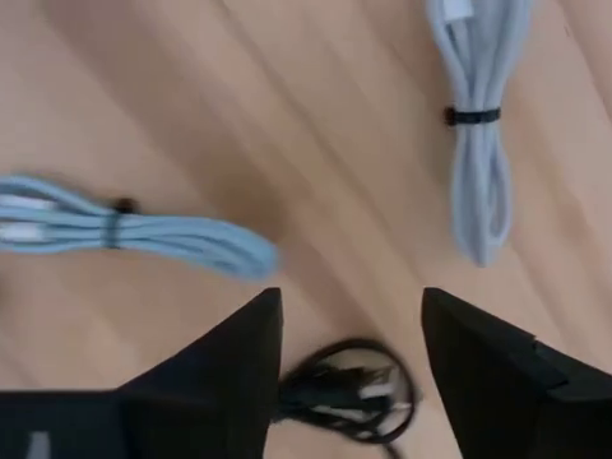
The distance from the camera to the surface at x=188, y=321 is 17.6 centimetres.
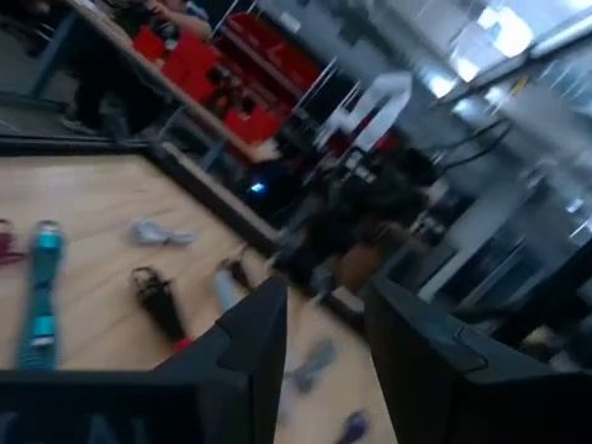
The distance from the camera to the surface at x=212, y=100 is 222.9 centimetres.
